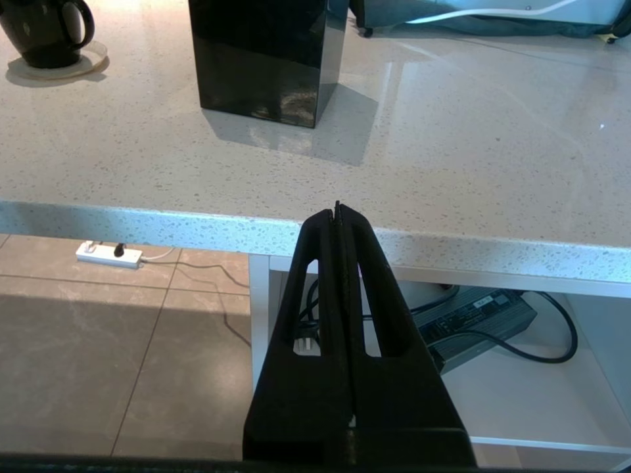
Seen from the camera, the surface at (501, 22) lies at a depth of 67.8cm.
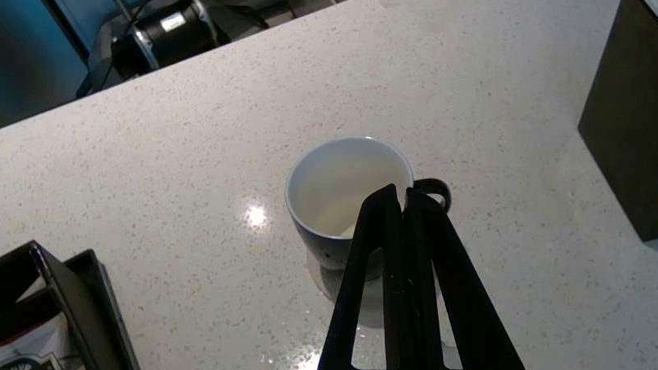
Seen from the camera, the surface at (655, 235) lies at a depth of 41.0cm.
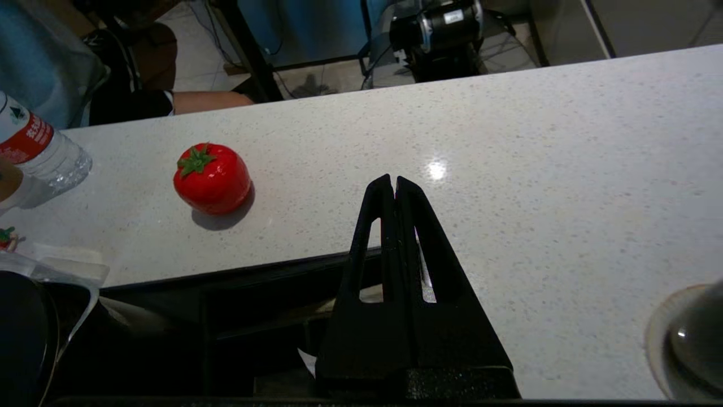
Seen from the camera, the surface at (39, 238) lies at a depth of 46.2cm.
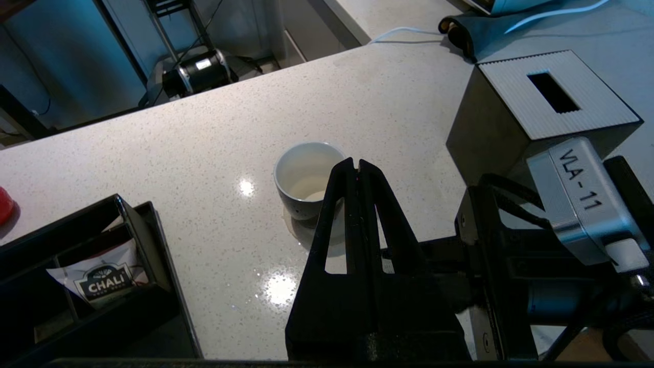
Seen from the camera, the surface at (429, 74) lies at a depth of 63.0cm.
